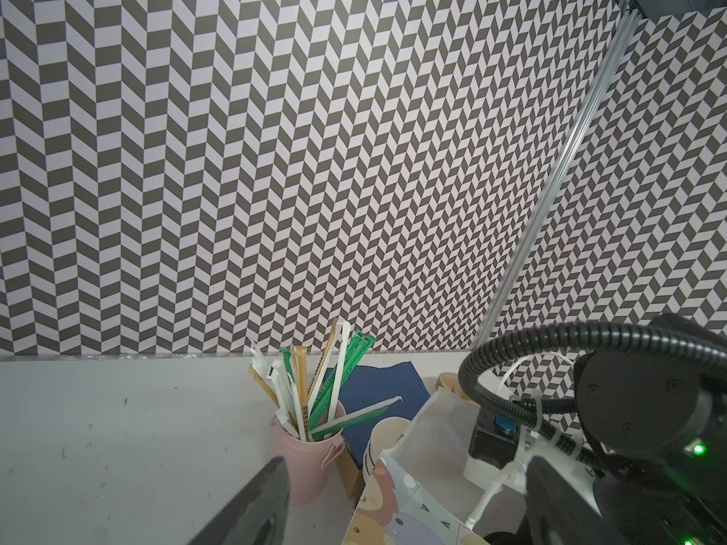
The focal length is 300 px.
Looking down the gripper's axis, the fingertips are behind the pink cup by 7.9 inches.
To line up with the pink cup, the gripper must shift left.
